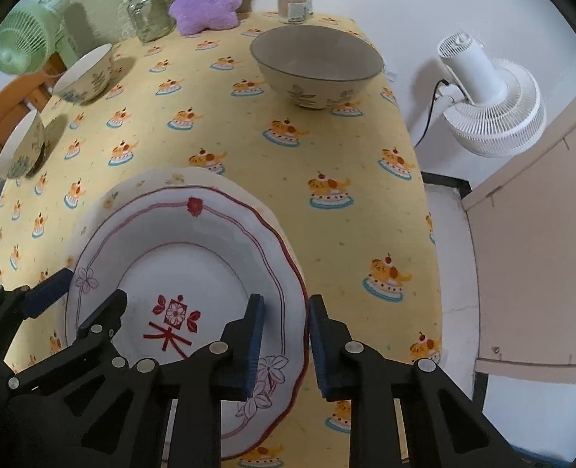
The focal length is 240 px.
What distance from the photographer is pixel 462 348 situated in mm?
807

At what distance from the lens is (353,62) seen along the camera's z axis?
0.649 feet

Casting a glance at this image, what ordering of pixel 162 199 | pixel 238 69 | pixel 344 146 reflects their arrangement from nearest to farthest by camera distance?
pixel 162 199 → pixel 344 146 → pixel 238 69

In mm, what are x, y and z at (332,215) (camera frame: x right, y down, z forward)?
(37, -15, 194)

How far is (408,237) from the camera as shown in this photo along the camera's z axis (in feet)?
0.627

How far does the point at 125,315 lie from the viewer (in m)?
0.138

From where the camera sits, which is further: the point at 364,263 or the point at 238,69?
the point at 238,69

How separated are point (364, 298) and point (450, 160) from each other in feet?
3.331

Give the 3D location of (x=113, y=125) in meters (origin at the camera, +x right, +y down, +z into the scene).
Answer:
(-0.227, -0.145, 0.228)

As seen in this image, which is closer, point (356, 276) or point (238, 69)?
point (356, 276)

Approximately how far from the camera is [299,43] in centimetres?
20.3

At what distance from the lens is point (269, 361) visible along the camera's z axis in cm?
11.5

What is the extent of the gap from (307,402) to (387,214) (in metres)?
0.169

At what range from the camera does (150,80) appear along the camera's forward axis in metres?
0.256

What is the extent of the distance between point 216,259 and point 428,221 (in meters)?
0.186

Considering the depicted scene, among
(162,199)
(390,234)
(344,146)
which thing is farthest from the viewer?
(344,146)

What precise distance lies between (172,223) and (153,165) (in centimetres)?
10.6

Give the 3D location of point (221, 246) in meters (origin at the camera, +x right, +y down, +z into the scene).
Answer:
(-0.040, 0.007, 0.142)

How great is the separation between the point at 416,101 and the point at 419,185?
569 mm

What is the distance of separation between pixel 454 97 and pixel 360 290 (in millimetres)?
497

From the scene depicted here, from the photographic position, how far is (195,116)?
228 mm

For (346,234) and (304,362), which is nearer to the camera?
(304,362)

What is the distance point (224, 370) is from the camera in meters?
0.068
